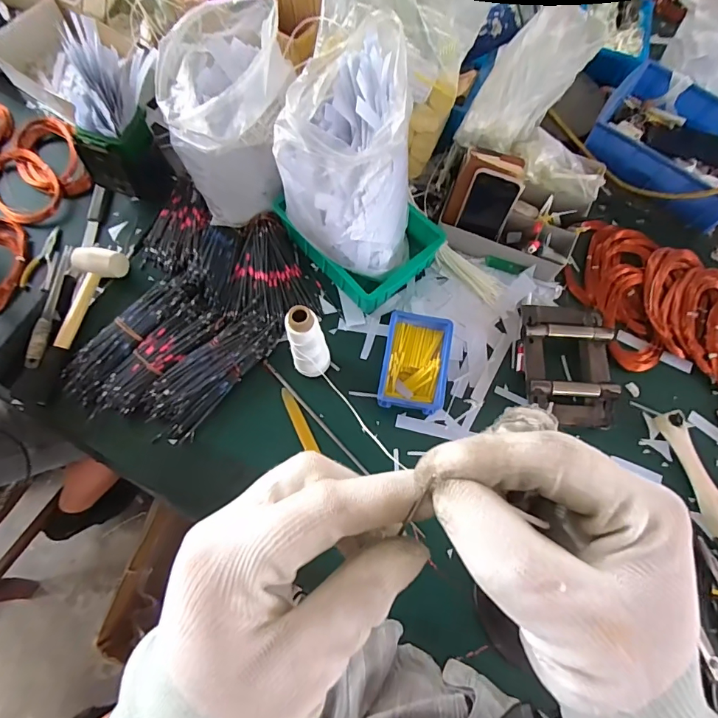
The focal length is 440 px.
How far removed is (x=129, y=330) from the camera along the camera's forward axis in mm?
695

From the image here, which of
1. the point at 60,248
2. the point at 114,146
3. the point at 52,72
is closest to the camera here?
the point at 114,146

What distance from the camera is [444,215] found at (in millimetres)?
754

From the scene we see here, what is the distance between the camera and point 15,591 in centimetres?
110.7

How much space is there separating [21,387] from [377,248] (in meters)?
0.591

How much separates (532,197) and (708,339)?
1.268 feet

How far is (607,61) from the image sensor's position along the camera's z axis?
912mm

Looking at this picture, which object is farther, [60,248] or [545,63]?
[60,248]

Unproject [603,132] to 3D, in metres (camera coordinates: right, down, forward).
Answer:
(0.457, -0.422, 0.825)

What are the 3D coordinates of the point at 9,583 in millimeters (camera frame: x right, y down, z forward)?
(-869, 560, 1093)

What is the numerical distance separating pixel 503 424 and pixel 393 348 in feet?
1.694

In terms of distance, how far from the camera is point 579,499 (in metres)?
0.142

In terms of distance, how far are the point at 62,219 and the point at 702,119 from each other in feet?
3.999

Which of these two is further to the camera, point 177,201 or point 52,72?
point 52,72

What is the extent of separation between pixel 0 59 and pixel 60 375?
0.633m

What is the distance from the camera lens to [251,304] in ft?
2.401

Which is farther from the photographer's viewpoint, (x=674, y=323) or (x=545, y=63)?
(x=674, y=323)

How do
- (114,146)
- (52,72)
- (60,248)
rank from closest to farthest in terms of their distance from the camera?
(114,146)
(60,248)
(52,72)

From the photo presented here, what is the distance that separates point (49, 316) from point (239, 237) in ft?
1.086

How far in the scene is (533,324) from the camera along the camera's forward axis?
687 mm

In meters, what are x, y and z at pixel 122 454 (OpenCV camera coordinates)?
(-0.354, 0.144, 0.663)

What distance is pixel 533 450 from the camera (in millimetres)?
142

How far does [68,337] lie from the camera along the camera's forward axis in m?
0.712
